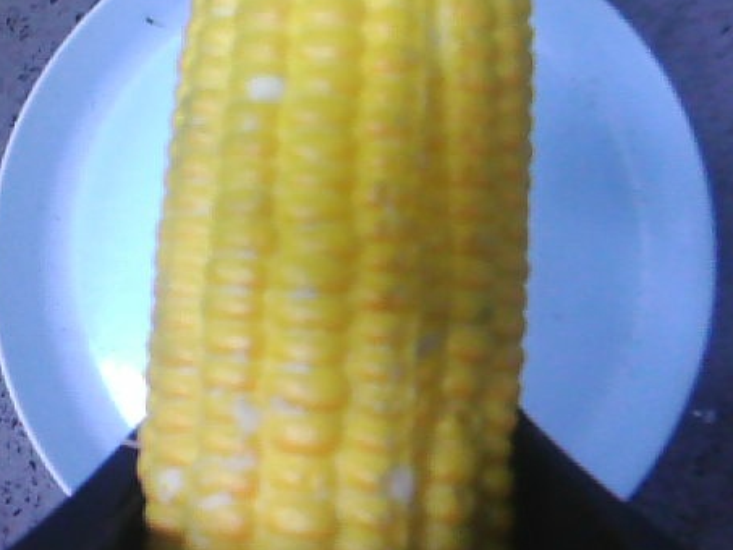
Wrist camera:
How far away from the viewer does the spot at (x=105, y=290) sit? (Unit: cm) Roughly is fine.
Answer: 22
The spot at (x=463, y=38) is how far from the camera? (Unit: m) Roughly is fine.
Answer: 0.09
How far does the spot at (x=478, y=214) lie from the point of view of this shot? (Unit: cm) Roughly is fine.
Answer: 9
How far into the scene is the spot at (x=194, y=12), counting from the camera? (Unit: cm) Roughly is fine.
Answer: 9
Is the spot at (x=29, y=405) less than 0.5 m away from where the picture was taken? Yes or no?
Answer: yes
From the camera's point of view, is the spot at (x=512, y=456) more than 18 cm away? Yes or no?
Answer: no
